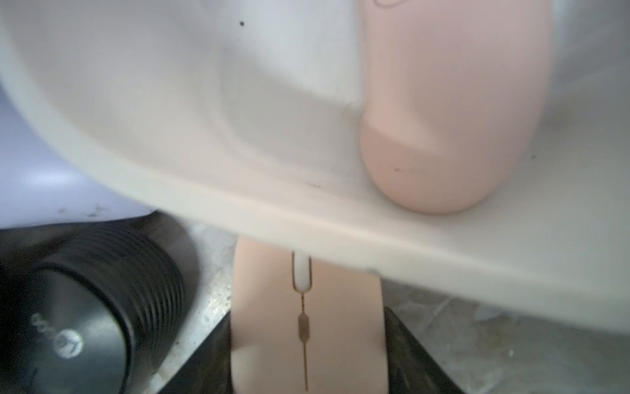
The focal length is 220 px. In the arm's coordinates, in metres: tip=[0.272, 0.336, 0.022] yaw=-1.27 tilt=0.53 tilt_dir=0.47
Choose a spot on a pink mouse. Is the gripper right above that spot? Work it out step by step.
Pink mouse: pixel (307, 324)
Spot straight below the gripper: (311, 322)
Offset right in the picture ≈ 0.000 m
Offset up in the picture ≈ 0.008 m
Picture right, in the arm's axes = (cos(yaw), sin(yaw)) = (cos(-1.27), sin(-1.27)) = (0.296, -0.955)
Picture up, in the arm's axes = (-sin(yaw), cos(yaw)) = (0.955, 0.296)
Move = offset right × picture right + offset up × picture up = 0.000 × (0.296, -0.955) + 0.008 × (0.955, 0.296) = (0.008, 0.002) m
New position = tip + move = (0.272, 0.336) + (0.008, 0.002) = (0.280, 0.338) m
Distance to move = √(0.008² + 0.002²) = 0.008 m
Lined up (within 0.02 m)? 0.008 < 0.02, so yes
